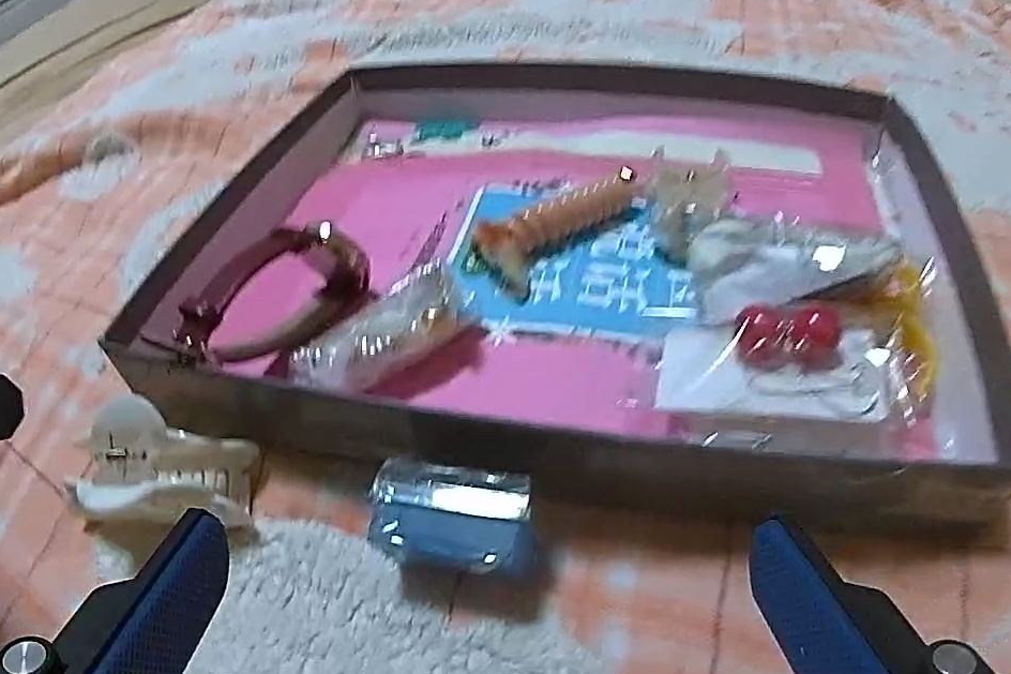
> Compared with the spot now at the image centre, does the dark red hair clip located at (x=291, y=288) slip out of the picture later or earlier when the camera turns right?
Earlier
> If the right half of the photo were blacked out, could you still see the dark red hair clip located at (x=291, y=288)?
Yes
